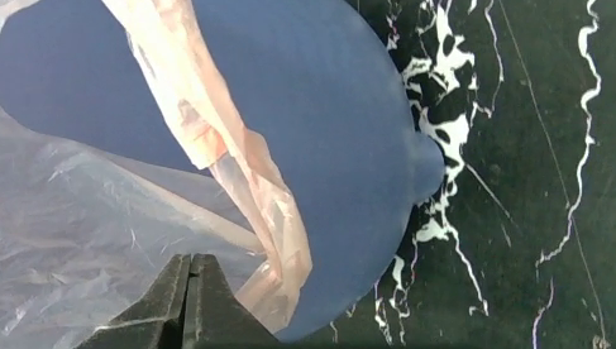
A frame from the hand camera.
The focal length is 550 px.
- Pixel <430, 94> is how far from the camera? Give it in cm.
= 28.6
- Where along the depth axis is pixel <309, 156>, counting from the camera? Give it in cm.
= 21.8
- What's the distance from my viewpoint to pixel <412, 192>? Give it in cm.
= 27.4
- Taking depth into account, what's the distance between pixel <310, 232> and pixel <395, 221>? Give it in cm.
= 5.7
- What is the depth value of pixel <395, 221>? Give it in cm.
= 26.5
